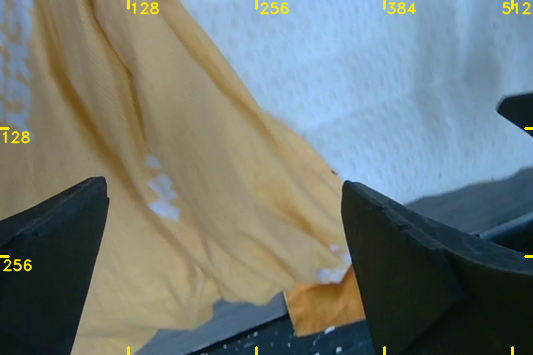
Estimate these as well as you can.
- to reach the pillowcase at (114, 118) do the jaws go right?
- No.
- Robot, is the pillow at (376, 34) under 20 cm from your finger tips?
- No.
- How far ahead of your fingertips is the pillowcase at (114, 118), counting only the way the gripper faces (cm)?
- About 10.4 cm.
